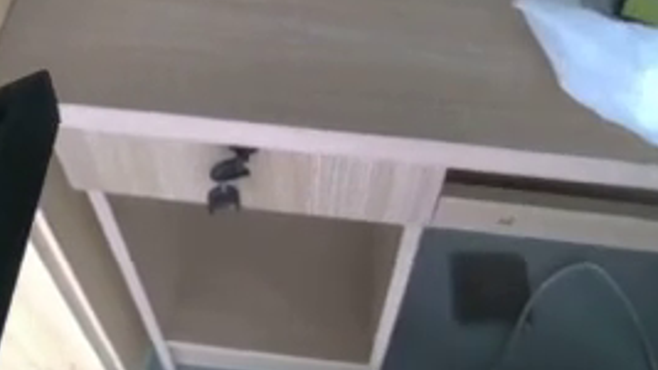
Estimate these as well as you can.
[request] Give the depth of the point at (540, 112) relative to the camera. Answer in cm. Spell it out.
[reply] Fifty-four centimetres.
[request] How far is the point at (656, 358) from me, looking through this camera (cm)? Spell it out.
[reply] One hundred twenty-one centimetres.
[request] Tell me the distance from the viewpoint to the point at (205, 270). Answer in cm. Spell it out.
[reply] One hundred twelve centimetres.
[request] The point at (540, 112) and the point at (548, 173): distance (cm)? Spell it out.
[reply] Four centimetres.
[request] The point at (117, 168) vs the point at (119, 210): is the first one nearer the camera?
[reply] Yes.
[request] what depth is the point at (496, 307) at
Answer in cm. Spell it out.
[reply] One hundred twenty-three centimetres.
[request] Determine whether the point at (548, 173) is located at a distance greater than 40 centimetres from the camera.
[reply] Yes.
